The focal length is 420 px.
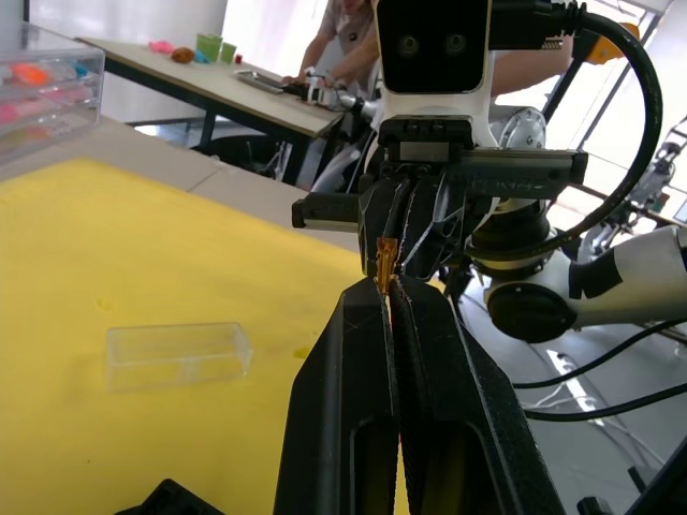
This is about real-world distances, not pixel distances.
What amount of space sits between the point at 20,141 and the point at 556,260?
608 mm

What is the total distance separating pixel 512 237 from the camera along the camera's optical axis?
31.8 cm

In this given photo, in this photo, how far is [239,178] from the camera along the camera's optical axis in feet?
2.282

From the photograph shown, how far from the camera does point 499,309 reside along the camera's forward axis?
0.351 metres

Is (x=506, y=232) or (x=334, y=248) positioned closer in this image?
(x=506, y=232)

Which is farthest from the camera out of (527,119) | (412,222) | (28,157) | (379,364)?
(28,157)

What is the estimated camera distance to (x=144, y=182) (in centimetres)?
53.3

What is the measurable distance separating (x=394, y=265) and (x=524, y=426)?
5.5cm

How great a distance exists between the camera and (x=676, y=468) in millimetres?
473

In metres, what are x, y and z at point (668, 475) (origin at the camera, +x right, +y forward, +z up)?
(0.377, 0.481, -0.254)

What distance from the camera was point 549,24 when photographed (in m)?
0.152

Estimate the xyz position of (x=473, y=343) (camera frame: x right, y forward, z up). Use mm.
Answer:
(21, 69, -14)

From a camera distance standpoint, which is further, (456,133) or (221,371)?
(221,371)

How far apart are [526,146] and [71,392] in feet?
1.040

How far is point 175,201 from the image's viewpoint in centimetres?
51.9

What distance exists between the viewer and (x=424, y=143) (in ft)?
0.557

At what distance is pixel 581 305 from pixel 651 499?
1.159 feet

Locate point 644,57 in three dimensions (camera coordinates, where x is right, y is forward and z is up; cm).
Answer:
(10.5, 14.5, 7.0)

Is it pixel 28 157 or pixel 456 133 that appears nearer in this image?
pixel 456 133

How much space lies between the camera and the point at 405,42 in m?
0.161

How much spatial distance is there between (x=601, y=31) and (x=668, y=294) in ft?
0.749

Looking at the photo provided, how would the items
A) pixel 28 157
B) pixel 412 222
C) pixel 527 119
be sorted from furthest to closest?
pixel 28 157, pixel 527 119, pixel 412 222

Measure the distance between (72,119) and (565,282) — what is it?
672mm
